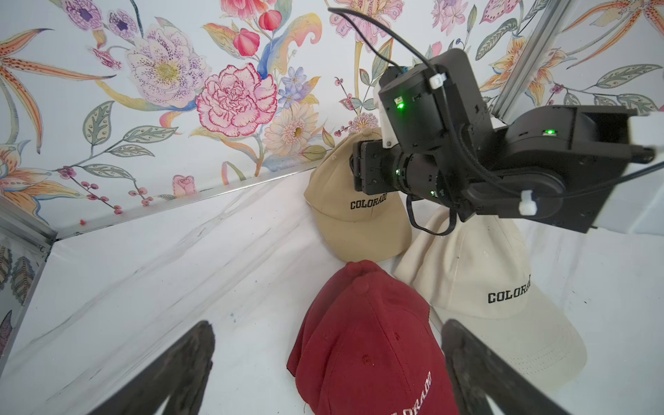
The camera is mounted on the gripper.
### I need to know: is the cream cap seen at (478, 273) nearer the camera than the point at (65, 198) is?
yes

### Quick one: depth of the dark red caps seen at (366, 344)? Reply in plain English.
Around 0.225 m.

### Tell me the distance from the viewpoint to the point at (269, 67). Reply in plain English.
It's about 0.434 m away.

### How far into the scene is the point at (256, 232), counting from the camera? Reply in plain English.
0.452 m.

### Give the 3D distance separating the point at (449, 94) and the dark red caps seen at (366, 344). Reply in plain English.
0.216 m

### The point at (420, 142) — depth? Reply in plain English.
Estimated at 0.193 m.

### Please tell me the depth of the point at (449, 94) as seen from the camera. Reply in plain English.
I'd estimate 0.169 m.

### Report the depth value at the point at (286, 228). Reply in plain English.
0.457 m or so.

